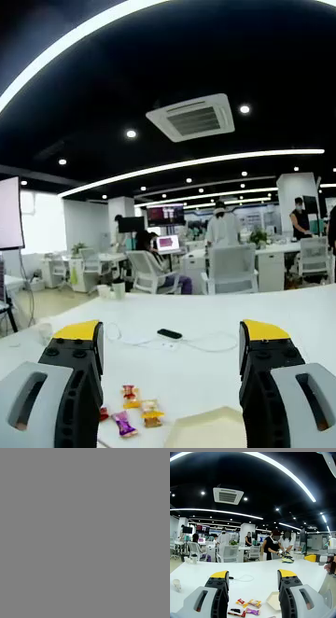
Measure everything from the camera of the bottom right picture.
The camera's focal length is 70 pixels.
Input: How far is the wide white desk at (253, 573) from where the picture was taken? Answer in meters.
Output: ~0.819 meters
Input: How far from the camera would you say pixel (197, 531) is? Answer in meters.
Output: ~2.218 meters
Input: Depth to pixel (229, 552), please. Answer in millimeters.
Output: ~1780 millimeters
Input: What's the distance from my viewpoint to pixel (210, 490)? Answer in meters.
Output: ~2.017 meters
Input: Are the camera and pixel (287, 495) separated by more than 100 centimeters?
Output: yes
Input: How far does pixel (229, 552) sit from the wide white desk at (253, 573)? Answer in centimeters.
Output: ~114.3 centimeters
